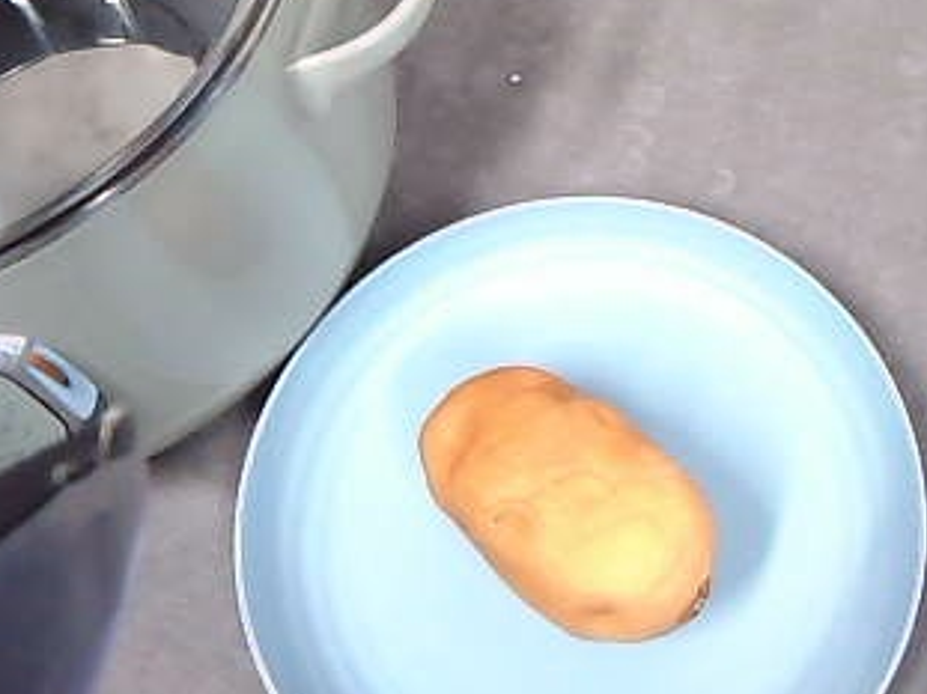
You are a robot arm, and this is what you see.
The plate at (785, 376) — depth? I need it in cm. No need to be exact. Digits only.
42
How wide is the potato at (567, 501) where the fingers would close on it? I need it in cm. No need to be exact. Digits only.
5
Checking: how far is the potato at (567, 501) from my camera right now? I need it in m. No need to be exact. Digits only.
0.35
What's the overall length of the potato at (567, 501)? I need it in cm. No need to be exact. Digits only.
9
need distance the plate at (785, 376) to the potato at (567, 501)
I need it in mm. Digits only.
97
